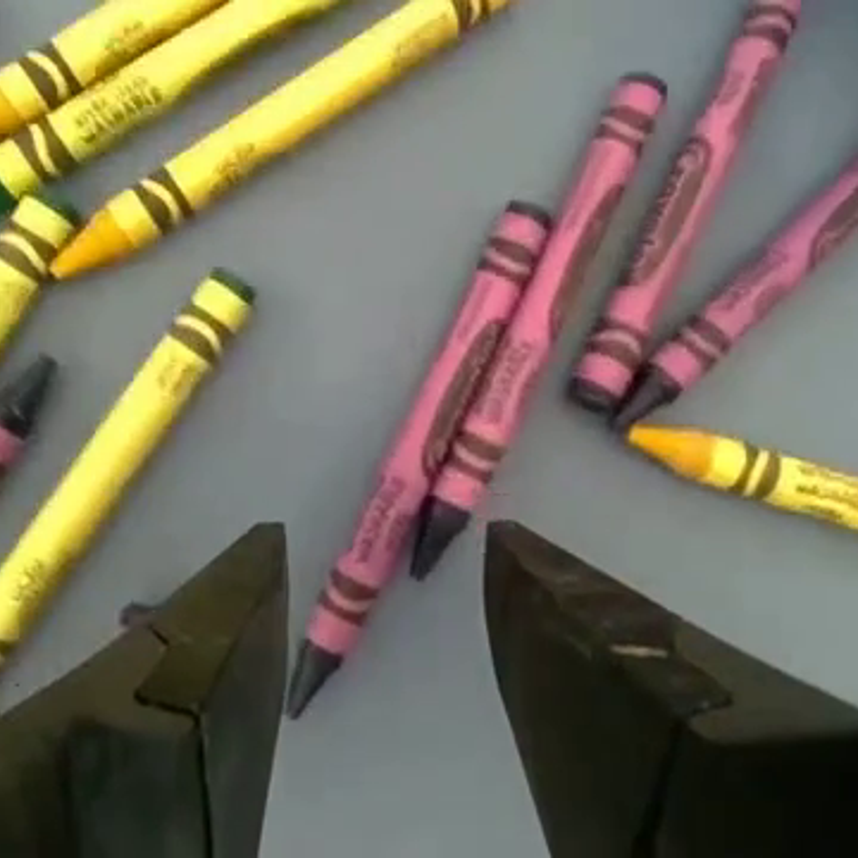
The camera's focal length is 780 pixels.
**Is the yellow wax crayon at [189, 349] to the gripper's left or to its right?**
Left.

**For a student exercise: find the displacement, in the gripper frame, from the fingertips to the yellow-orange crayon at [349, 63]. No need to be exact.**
Left 0.01 m / up 0.07 m / forward 0.04 m.

